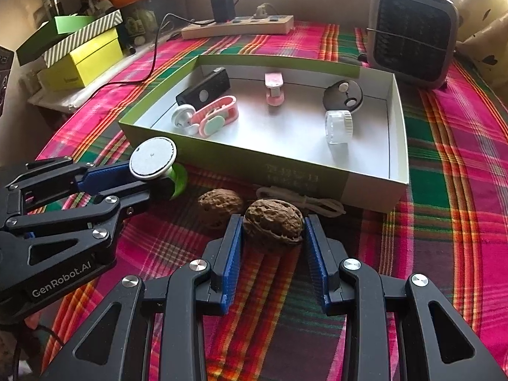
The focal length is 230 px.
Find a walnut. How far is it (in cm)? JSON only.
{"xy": [272, 223], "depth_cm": 10.5}
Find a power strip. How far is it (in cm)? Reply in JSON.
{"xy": [243, 25], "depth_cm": 41.0}
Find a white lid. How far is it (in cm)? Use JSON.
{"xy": [152, 160], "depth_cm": 12.8}
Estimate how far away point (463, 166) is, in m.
0.161
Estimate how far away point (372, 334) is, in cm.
4.4
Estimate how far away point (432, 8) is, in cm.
16.7
